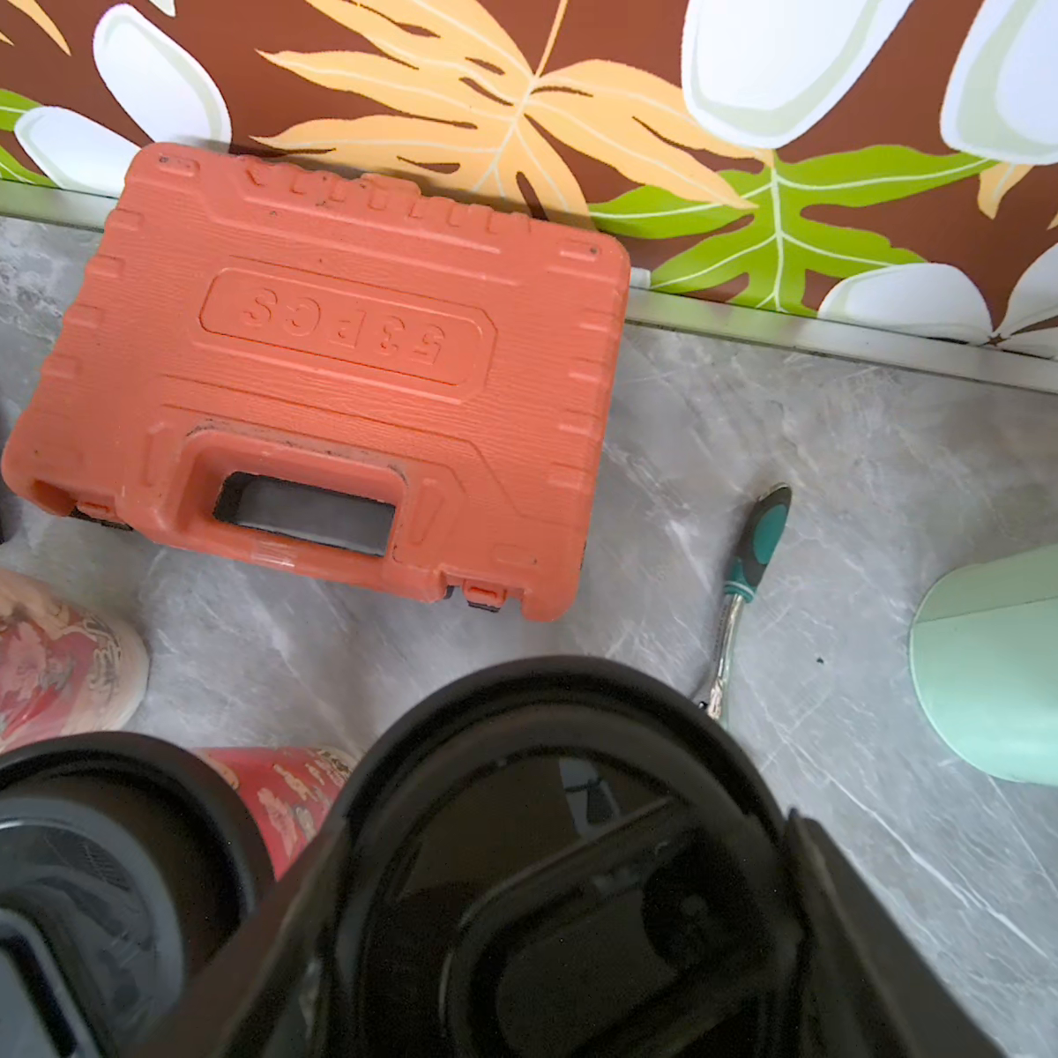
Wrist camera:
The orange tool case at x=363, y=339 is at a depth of 0.286m.
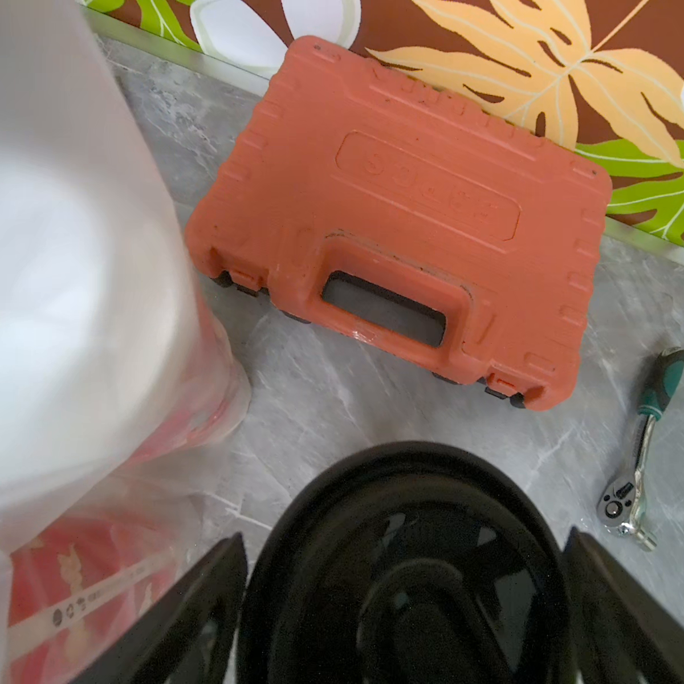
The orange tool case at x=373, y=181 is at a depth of 0.263m.
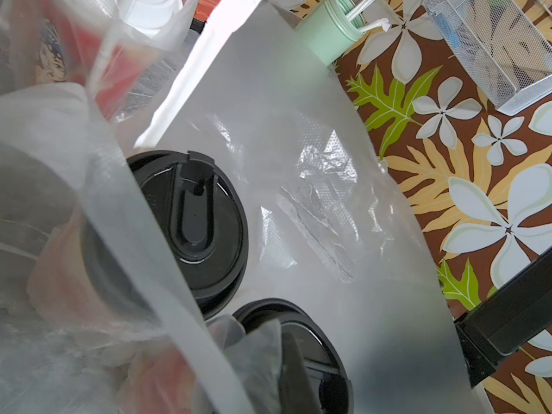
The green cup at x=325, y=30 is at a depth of 0.596m.
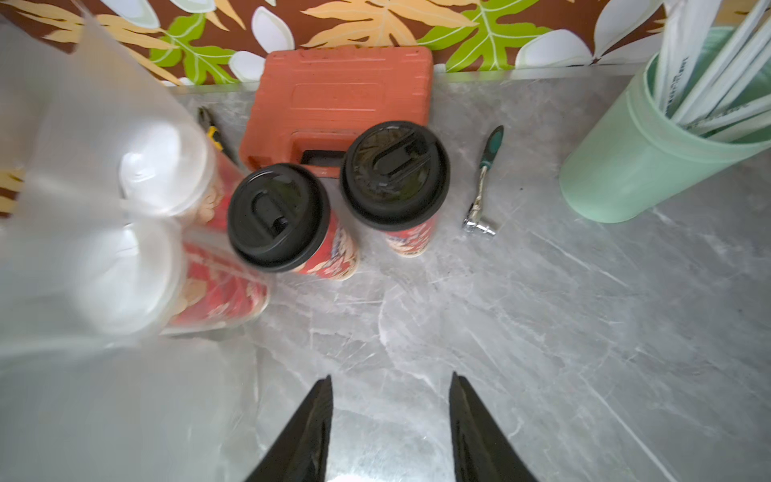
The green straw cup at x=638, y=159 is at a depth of 0.242m.
